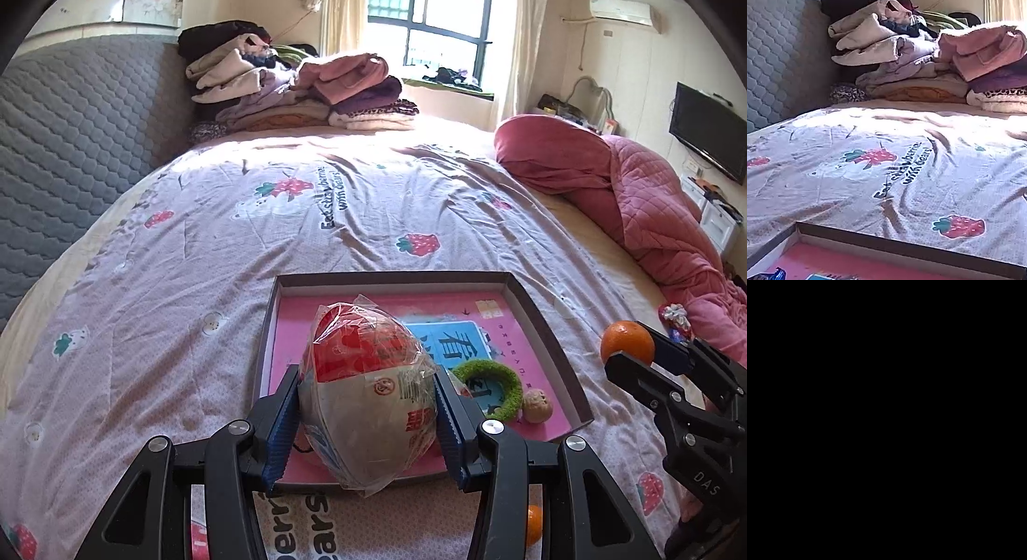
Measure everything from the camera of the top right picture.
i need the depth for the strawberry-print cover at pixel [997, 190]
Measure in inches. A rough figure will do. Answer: 21 in
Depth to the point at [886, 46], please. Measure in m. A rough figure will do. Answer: 1.30 m
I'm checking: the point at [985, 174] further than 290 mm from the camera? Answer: yes
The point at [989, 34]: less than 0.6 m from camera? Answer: no
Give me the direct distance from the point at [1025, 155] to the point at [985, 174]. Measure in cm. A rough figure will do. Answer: 14 cm
